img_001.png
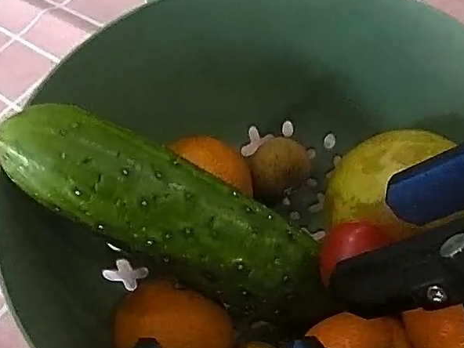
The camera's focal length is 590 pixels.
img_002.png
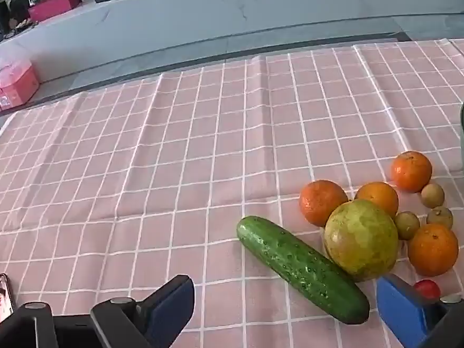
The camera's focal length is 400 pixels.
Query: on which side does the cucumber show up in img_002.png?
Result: Right.
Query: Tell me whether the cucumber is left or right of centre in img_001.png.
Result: Left.
